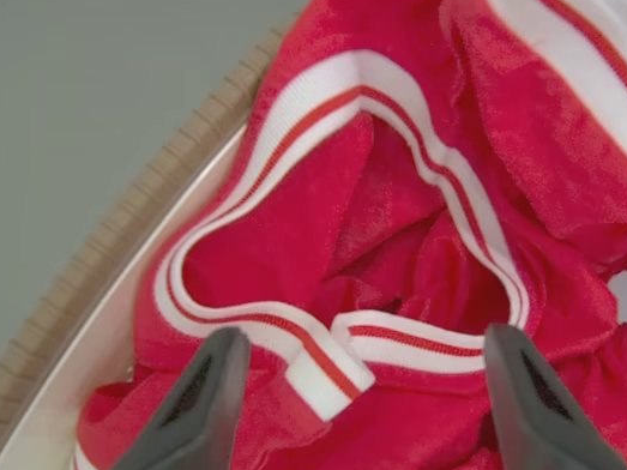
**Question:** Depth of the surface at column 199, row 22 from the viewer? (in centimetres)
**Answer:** 37 cm

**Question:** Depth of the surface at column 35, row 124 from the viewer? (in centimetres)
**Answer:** 35 cm

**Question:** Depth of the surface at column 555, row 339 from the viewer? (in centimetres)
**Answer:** 17 cm

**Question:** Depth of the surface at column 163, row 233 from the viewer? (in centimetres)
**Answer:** 18 cm

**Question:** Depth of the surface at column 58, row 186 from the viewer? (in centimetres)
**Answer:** 34 cm

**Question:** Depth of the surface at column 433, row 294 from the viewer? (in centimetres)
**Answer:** 19 cm

